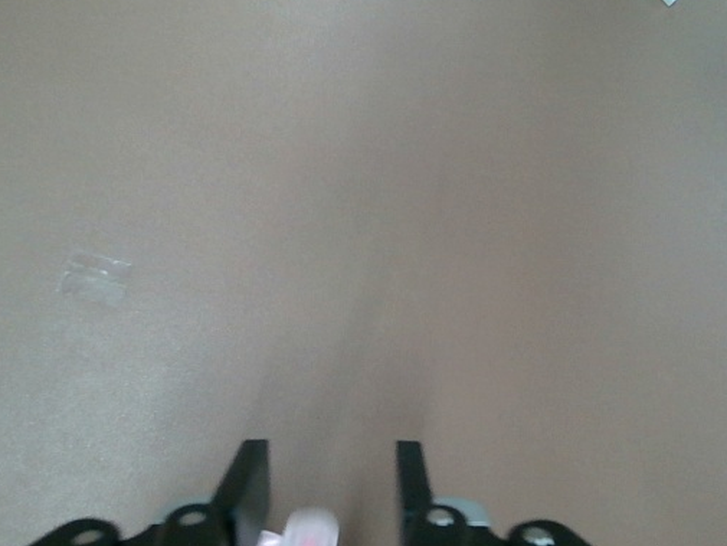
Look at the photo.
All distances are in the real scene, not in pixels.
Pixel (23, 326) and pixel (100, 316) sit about 0.03 m from each other.
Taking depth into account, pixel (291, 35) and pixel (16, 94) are 0.17 m apart.
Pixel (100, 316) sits 0.28 m from the camera.
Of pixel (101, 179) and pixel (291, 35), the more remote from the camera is pixel (291, 35).
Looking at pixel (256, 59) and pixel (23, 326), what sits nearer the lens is pixel (23, 326).
